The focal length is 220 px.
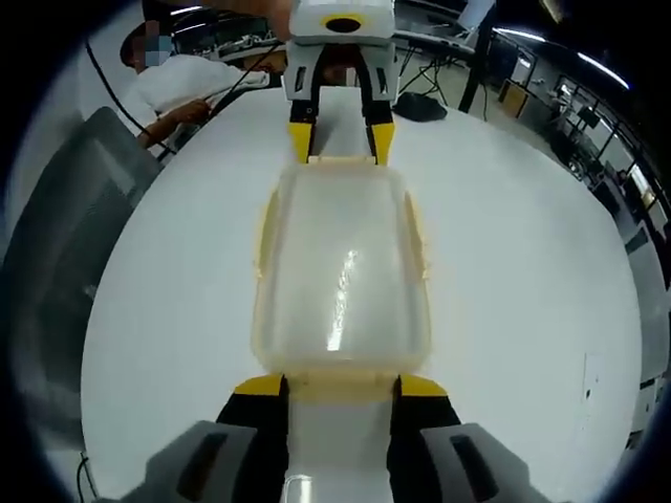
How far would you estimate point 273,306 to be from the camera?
0.131 m

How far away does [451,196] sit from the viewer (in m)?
0.192

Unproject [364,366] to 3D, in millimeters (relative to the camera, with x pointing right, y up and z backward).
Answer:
(16, -56, -117)

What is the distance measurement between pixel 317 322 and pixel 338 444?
0.081m

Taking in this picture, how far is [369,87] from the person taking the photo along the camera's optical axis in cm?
14.1

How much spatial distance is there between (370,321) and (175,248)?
0.585 feet

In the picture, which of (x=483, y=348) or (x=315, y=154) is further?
(x=315, y=154)

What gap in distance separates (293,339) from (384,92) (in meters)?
0.204

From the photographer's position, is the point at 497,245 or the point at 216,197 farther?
the point at 216,197

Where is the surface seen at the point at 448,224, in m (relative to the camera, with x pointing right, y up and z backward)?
(0.098, 0.038, -0.175)

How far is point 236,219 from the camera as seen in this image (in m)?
0.176

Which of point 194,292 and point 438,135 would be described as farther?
point 438,135

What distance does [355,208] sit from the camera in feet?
0.537

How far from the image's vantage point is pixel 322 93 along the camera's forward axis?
307 mm

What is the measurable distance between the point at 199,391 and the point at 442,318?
0.586ft

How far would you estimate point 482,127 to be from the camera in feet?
0.945

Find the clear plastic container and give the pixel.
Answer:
(341, 272)

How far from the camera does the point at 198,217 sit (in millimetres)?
178
